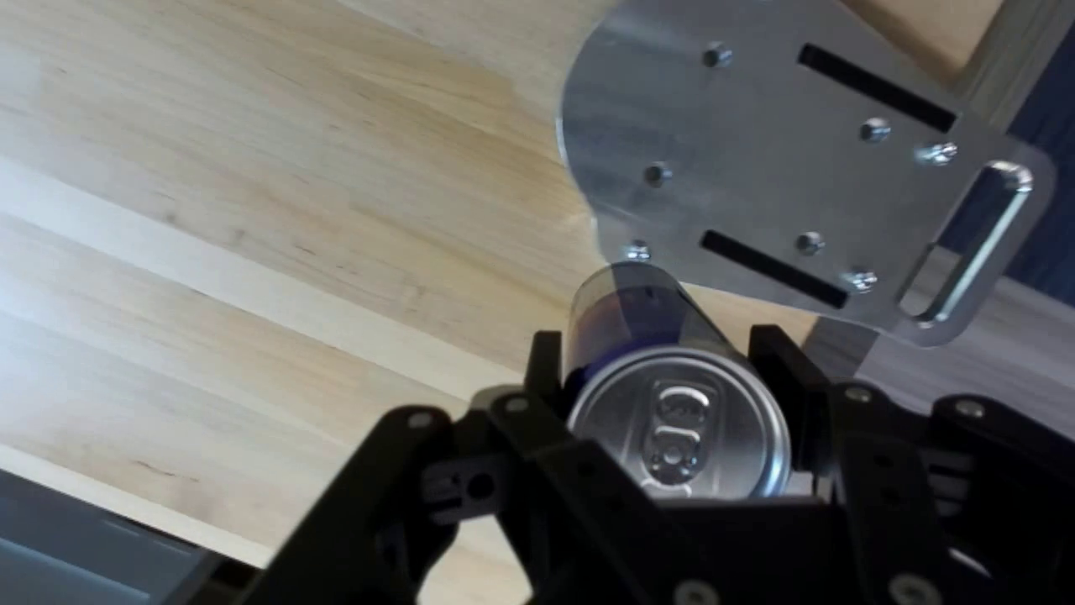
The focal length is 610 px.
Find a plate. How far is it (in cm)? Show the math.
Position in the image: (763, 176)
Edges: (564, 84), (1037, 222)
Size in the image = √((1037 − 564)² + (222 − 84)²) = 493 px
True size ≈ 28.2 cm
Depth = focal length × true size ÷ size in the image = 610 × 28.2 ÷ 493 = 34.9 cm
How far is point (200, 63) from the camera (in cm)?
36.8
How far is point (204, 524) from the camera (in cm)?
44.8
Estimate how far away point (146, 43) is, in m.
0.37
